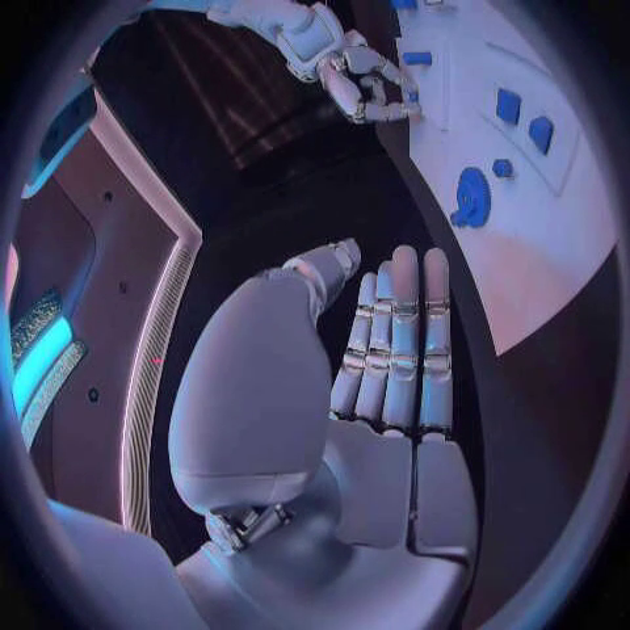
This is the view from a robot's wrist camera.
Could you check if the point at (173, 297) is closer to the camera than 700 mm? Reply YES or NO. NO
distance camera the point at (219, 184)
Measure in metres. 1.101
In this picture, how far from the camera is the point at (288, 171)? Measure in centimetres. 103.3
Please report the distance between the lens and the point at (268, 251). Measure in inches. 37.1
